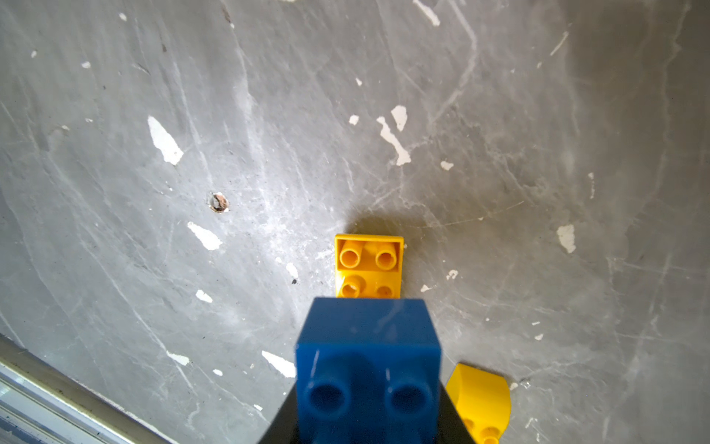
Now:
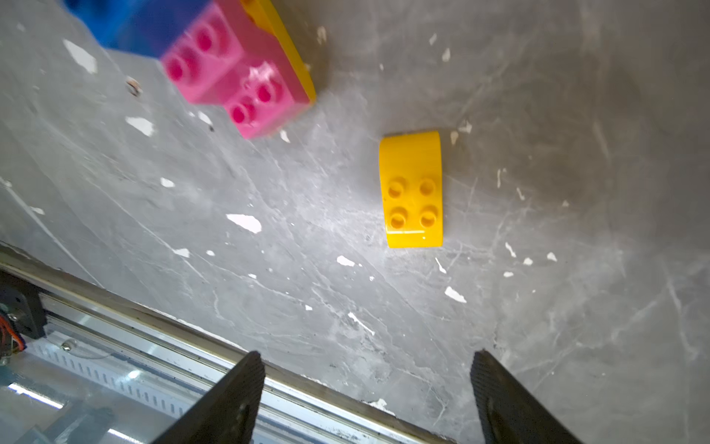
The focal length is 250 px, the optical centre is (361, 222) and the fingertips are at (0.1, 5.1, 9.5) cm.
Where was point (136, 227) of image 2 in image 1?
[128, 314]
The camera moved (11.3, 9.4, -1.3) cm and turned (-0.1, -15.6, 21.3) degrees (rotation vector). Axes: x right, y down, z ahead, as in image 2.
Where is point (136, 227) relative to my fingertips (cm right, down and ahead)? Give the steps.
Same point in image 1: (128, 314)
Lens distortion: small
Corrected for the turn = (128, 314) rotated by (0.1, 15.6, -21.3) degrees = (269, 353)
Parallax in x = 269 - 136 = 133 px
Pixels from centre = 269 - 361 = -92 px
Depth = (focal length * move right - pixels from centre * move ahead) / parallax = (250 * 11.3 - (-92) * (-1.3)) / 133 = (2825 - 119.6) / 133 = 2705.4 / 133 = 20.3 cm
Right of the camera = (x - centre x) * depth / focal length = (136 - 361) * 20.3 / 250 = -18.3 cm
Down from the camera = (y - centre y) * depth / focal length = (227 - 222) * 20.3 / 250 = 0.4 cm
Offset = (right, down, depth) - fingertips = (-18.3, 0.4, 20.3) - (0.1, 5.1, 9.5) = (-18.4, -4.7, 10.8) cm
Is that point where the fingertips would close? no
